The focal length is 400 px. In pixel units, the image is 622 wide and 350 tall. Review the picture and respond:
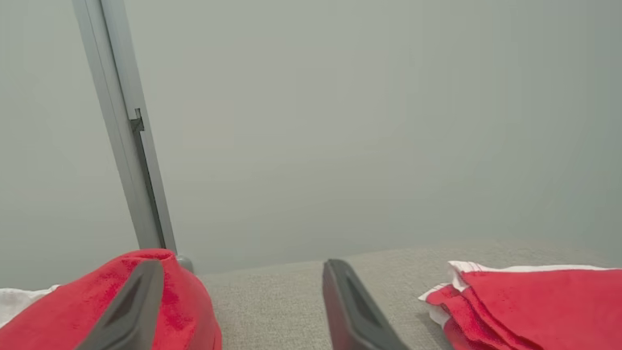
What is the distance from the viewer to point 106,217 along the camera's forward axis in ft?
2.10

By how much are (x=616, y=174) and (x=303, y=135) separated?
1.815 feet

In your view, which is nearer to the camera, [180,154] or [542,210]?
[180,154]

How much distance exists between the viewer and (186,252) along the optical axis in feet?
2.27

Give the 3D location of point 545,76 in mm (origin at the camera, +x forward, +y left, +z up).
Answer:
(713, -356, 147)

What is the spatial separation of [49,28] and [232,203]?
0.38 metres

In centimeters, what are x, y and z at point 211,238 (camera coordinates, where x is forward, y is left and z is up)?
(69.5, 17.9, -11.3)

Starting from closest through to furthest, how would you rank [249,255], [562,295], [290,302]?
[562,295]
[290,302]
[249,255]

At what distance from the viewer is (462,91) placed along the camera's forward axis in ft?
2.29

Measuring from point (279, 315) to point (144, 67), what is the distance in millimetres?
464

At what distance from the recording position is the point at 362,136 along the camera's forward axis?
68.9 centimetres

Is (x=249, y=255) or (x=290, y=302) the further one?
(x=249, y=255)

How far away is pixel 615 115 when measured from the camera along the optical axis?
753mm

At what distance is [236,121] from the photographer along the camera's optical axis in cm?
64.6

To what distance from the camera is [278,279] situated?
36.4 centimetres

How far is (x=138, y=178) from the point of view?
643mm

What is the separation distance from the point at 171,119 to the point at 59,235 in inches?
11.45

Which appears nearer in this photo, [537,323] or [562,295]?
[537,323]

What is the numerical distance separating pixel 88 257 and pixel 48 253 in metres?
0.07

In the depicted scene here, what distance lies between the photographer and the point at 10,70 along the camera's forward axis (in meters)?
0.55

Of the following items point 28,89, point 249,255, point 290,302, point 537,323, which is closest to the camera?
point 537,323

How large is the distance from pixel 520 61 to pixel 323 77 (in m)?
0.30

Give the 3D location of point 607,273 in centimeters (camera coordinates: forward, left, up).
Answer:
(28.6, -19.1, -6.5)
